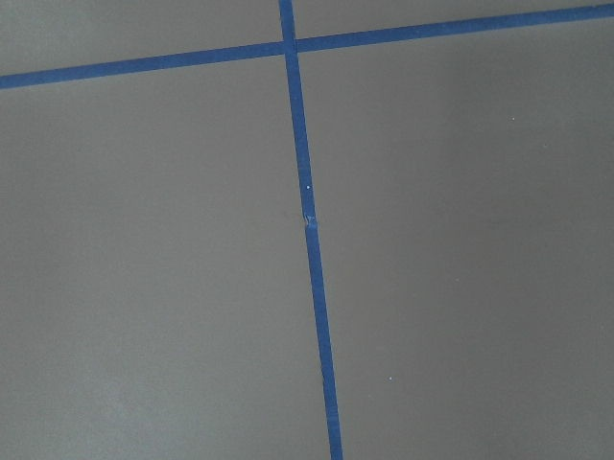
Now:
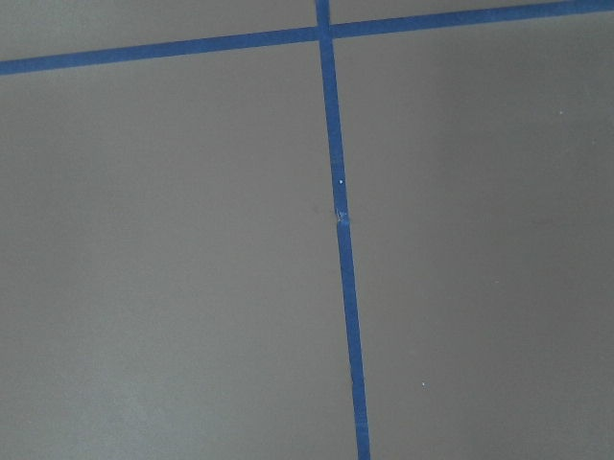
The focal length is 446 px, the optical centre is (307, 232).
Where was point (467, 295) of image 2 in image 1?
[431, 293]
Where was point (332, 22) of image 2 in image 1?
[297, 37]
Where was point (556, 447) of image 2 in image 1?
[520, 437]
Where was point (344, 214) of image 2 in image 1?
[312, 218]
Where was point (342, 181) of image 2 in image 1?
[309, 187]
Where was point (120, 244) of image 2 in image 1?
[99, 250]
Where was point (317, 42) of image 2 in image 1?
[283, 56]
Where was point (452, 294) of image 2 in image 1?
[416, 292]
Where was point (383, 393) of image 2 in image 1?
[353, 388]
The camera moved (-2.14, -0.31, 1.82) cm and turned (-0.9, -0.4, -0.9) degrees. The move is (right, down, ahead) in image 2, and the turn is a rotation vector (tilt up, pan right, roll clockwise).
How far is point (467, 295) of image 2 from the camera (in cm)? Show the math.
Same point in image 1: (431, 293)
Lens distortion: small
Without the rotation = (431, 293) rotated by (0.9, 0.4, 0.9) degrees = (433, 288)
Parallax in x = 433 - 467 = -34 px
Pixels from centre = 433 - 307 = 126 px
Depth = (focal length * move right - pixels from centre * move ahead) / parallax = (446 * (-2.14) - 126 * 1.82) / (-34) = (-954.44 - 229.32) / (-34) = -1183.76 / (-34) = 34.8 cm
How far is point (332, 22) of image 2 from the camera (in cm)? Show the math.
Same point in image 1: (297, 37)
Lens distortion: small
Without the rotation = (297, 37) rotated by (0.9, 0.4, 0.9) degrees = (303, 29)
Parallax in x = 303 - 332 = -29 px
Pixels from centre = 303 - 307 = -4 px
Depth = (focal length * move right - pixels from centre * move ahead) / parallax = (446 * (-2.14) - (-4) * 1.82) / (-29) = (-954.44 - (-7.28)) / (-29) = -947.16 / (-29) = 32.7 cm
